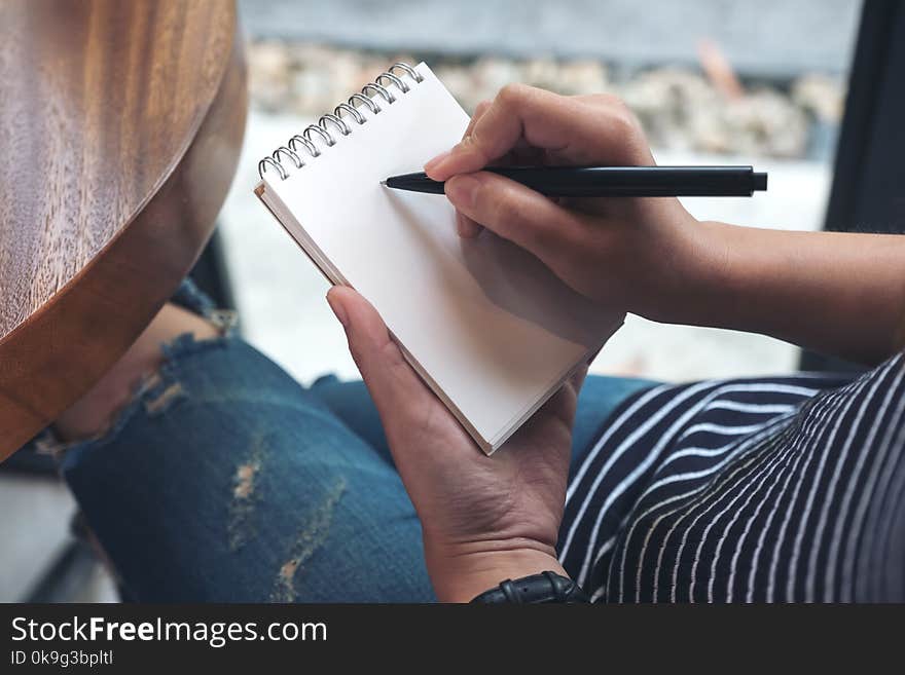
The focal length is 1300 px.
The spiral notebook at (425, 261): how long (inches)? 5.7
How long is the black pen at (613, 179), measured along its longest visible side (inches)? 5.5
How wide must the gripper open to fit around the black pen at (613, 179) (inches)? 0.4
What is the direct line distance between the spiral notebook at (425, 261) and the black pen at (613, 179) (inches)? 3.6
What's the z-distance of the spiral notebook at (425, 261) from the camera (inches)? 20.7
